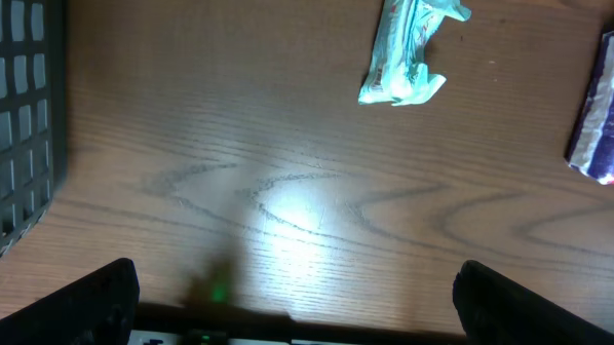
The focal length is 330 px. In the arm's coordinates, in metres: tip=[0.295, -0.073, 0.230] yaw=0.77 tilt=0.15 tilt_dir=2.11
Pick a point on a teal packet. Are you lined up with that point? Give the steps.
Teal packet: at (422, 0)
Going straight down, the gripper lands at: (285, 120)
Error right in the image ≈ 0.102 m
Error up in the image ≈ 0.101 m
Image right, in the arm's axes = (cos(yaw), sin(yaw)) = (cos(0.77), sin(0.77)) = (0.718, 0.696)
Image up, in the arm's axes = (-sin(yaw), cos(yaw)) = (-0.696, 0.718)
Move = error right · image right + error up · image up = 0.102 · (0.718, 0.696) + 0.101 · (-0.696, 0.718) = (0.003, 0.144) m
Goal = tip + move = (0.295, -0.073) + (0.003, 0.144) = (0.298, 0.071) m
Distance to move = √(0.003² + 0.144²) = 0.144 m
Lined up (within 0.02 m)? 0.144 ≥ 0.02, so no
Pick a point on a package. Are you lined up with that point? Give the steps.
Package: at (593, 156)
Going straight down, the gripper lands at: (285, 120)
Error right in the image ≈ 0.286 m
Error up in the image ≈ -0.025 m
Image right, in the arm's axes = (cos(yaw), sin(yaw)) = (cos(0.77), sin(0.77)) = (0.718, 0.696)
Image up, in the arm's axes = (-sin(yaw), cos(yaw)) = (-0.696, 0.718)
Move = error right · image right + error up · image up = 0.286 · (0.718, 0.696) + (-0.025) · (-0.696, 0.718) = (0.223, 0.181) m
Goal = tip + move = (0.295, -0.073) + (0.223, 0.181) = (0.518, 0.108) m
Distance to move = √(0.223² + 0.181²) = 0.287 m
Lined up (within 0.02 m)? 0.287 ≥ 0.02, so no
